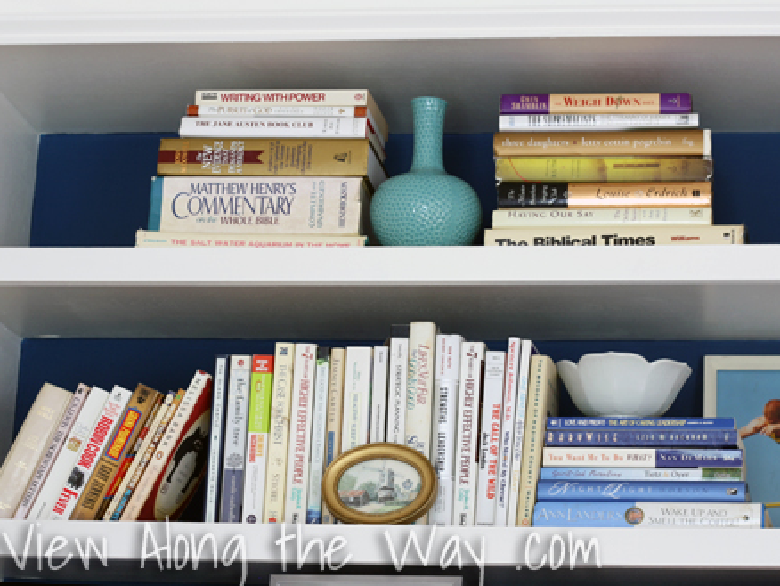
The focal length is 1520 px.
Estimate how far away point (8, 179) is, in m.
1.869
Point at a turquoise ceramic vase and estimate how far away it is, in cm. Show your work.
Location: (426, 193)
Opposite edges: (424, 244), (430, 98)
Apparent span = √((430 - 424)² + (244 - 98)²) = 146 px
Actual span ≈ 16.3 cm
Distance from the camera = focal length · actual span / apparent span = 1520 · 16.3 / 146 = 169.7 cm
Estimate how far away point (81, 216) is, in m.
1.939
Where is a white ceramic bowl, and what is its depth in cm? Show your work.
Location: (622, 383)
Opposite edges: (561, 378), (682, 385)
Apparent span = √((682 - 561)² + (385 - 378)²) = 121 px
Actual span ≈ 13.3 cm
Distance from the camera = focal length · actual span / apparent span = 1520 · 13.3 / 121 = 167.1 cm
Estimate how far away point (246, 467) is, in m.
1.612
